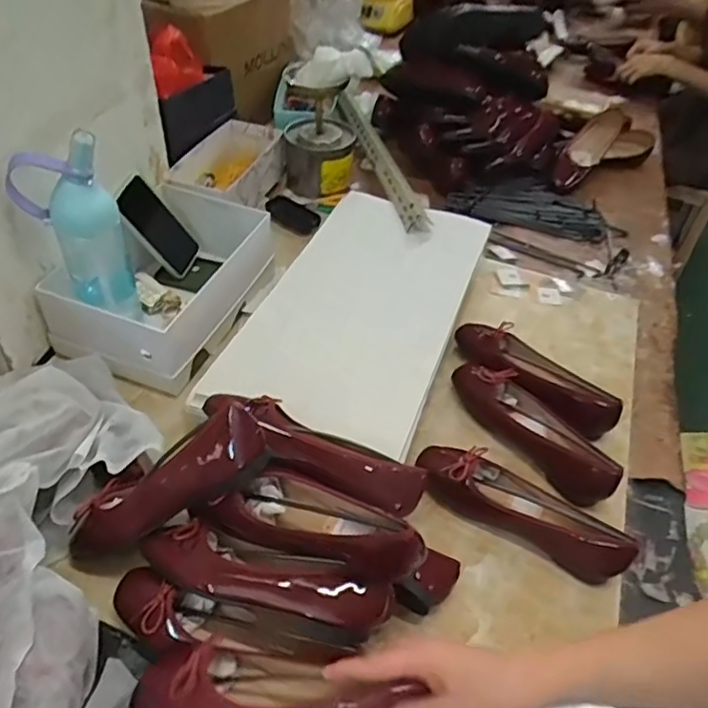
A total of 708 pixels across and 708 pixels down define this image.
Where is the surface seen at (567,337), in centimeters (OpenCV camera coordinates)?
(34.8, -2.7, 98.5)

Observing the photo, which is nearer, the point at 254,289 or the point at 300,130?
the point at 254,289

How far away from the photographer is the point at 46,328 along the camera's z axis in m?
0.802

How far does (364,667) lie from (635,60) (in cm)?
156.4

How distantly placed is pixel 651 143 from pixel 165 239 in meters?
1.078

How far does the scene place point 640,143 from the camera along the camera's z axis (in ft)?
4.410

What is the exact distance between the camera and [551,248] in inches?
44.51

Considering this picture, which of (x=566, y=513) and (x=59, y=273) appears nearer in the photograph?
(x=566, y=513)

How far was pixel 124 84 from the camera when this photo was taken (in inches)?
32.24

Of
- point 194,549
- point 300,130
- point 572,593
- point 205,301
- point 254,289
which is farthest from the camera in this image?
point 300,130

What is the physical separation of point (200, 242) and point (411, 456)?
50.7 cm

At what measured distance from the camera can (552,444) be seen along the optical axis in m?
0.755

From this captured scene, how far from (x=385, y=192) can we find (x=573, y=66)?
748 mm

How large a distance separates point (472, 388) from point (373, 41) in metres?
1.238

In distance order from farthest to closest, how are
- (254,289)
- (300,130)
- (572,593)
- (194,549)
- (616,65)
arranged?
(616,65), (300,130), (254,289), (572,593), (194,549)

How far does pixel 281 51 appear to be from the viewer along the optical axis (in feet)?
4.505

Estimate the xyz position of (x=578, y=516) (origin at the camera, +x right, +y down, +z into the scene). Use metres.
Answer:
(0.254, 0.184, 0.684)

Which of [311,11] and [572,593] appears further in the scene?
[311,11]

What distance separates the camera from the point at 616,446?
0.841 metres

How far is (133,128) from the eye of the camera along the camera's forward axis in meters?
0.870

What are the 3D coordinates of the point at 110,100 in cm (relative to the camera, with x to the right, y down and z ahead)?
(-32.7, -34.0, 81.1)

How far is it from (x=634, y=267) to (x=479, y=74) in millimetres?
472

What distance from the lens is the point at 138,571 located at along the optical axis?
622 mm
